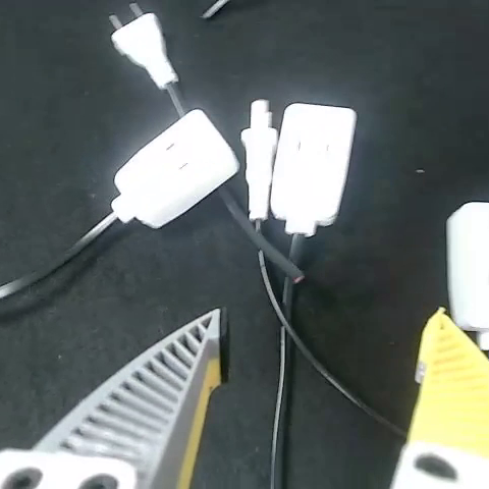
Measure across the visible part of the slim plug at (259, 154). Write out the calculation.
Physical span ≈ 5.0 cm
Edges: (259, 100), (259, 219)
Apparent span = 219 − 100 = 119 px
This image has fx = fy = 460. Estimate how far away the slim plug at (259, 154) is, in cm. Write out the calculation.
Distance from the camera = focal length × physical span ÷ apparent span = 460 × 5.0 ÷ 119 = 19.3 cm
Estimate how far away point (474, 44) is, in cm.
21.1
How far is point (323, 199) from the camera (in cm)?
18.7
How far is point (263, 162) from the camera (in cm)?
19.5
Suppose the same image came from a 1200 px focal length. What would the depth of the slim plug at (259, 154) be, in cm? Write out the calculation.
Distance from the camera = focal length × physical span ÷ apparent span = 1200 × 5.0 ÷ 119 = 50.4 cm
